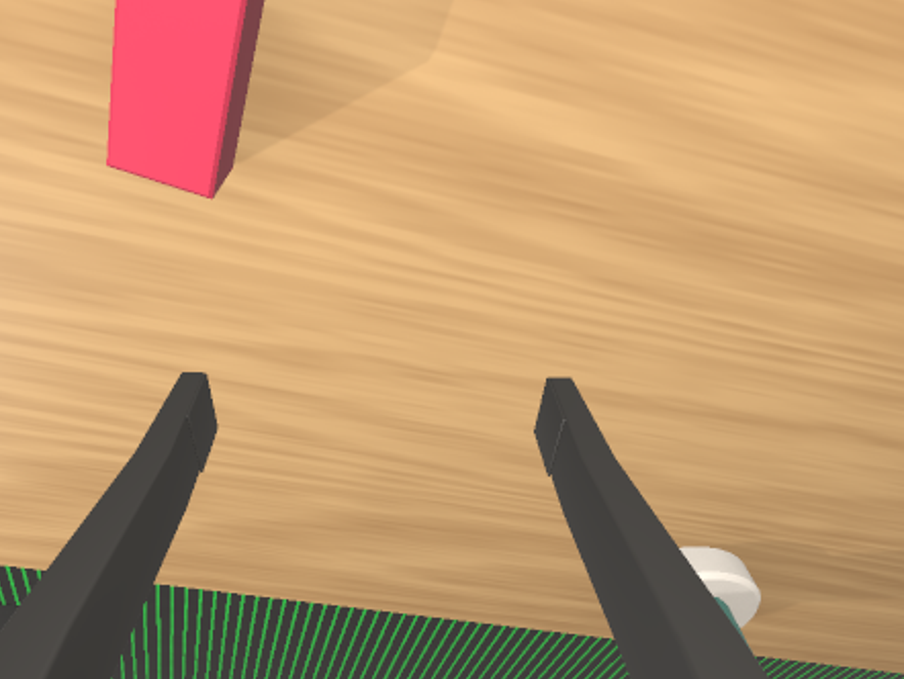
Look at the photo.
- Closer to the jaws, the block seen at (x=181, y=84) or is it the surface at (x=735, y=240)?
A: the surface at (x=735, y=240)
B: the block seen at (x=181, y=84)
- B: the block seen at (x=181, y=84)
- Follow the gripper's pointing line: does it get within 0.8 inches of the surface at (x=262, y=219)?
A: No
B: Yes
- A: No
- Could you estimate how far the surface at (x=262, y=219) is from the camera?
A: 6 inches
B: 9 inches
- B: 9 inches
